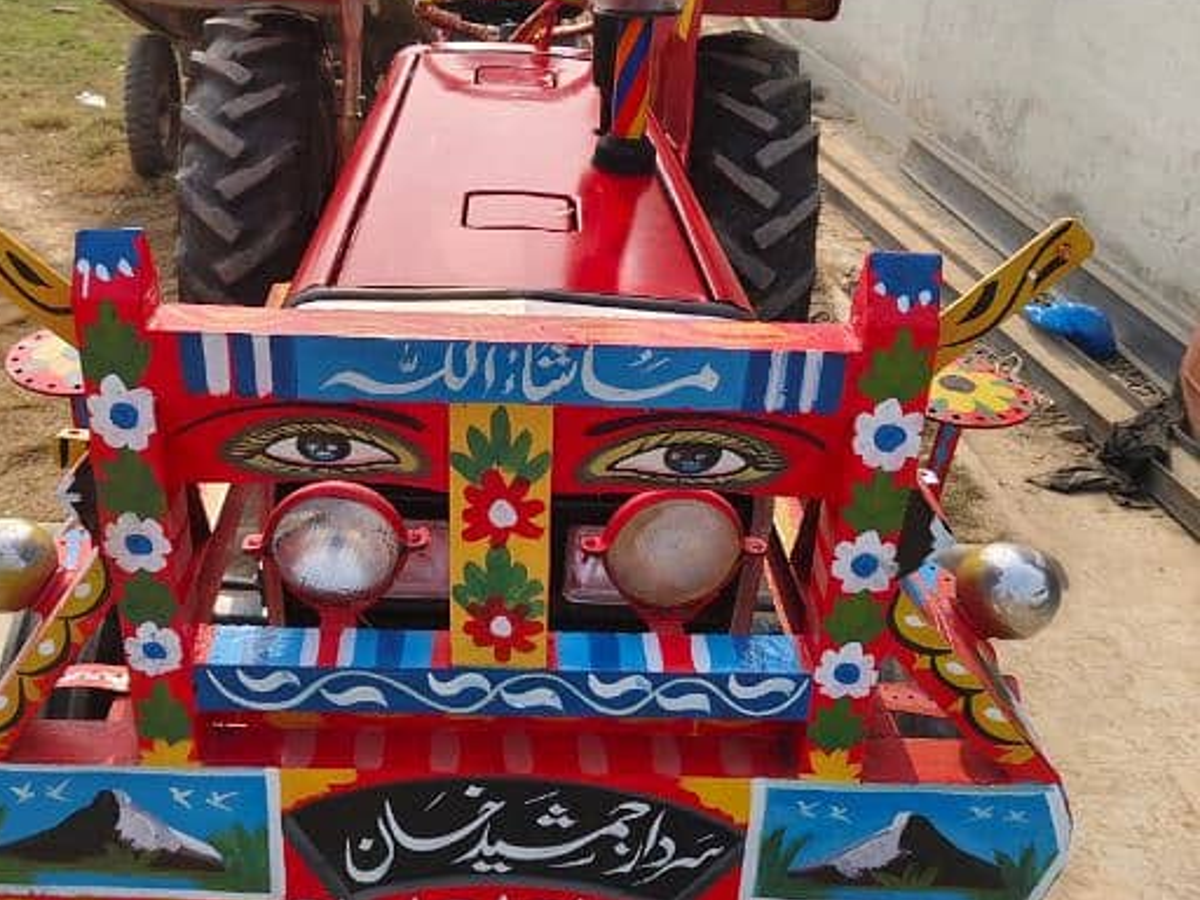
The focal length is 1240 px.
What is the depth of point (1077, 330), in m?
4.855
